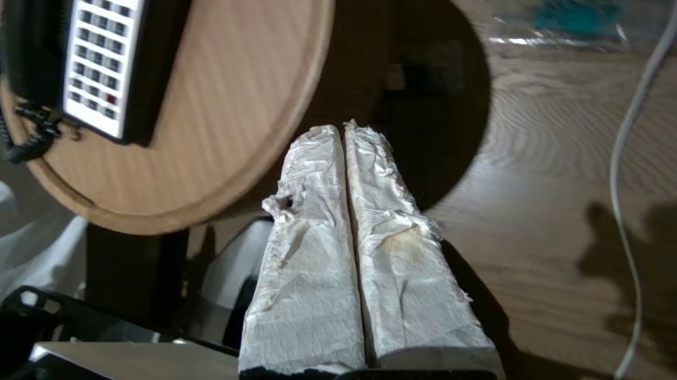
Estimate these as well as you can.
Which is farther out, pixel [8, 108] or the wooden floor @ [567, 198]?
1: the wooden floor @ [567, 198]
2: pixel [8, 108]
1
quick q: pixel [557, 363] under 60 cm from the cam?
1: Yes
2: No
2
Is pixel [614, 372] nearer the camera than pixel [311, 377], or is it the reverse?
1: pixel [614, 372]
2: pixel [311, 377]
2
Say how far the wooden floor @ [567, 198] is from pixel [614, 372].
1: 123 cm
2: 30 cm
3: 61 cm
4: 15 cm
2
